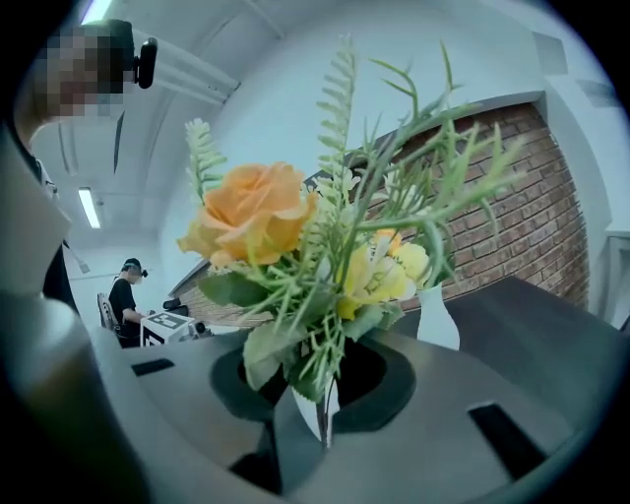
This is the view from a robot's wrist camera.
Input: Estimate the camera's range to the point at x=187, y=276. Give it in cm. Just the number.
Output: 150.7
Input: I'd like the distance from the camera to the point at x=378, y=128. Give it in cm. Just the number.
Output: 43.2
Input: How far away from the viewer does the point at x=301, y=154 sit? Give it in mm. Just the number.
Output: 592
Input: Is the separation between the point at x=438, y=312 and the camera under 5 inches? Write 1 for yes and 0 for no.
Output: 0
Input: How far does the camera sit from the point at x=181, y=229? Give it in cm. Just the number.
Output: 139.0
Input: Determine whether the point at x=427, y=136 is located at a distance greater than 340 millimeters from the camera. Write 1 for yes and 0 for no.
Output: 1
